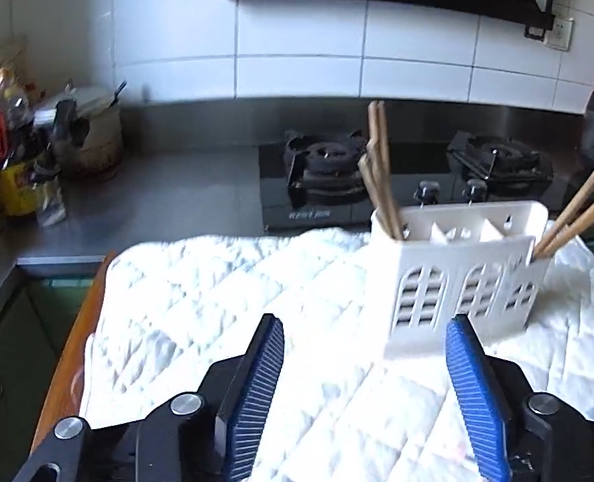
Estimate how far from the lens the pot located at 91,141 is. [centimeters]
82.0cm
I need to know: is the white plastic utensil holder located at 460,284 nearer the camera than point 442,146 is? Reply YES or NO.
YES
depth from camera for the quilted cloth located at 333,456
[centimeters]
31.0cm
What distance is point 448,35 from the camera at? [centimeters]
96.8cm
Is it point 428,222 or point 454,158 that's farther from the camera?
point 454,158
Judging by depth only, is point 482,387 nearer to the viewer than point 572,33? Reply YES or NO.
YES
What's the distance to point 444,422 from the camera position? [centimeters]
33.1cm
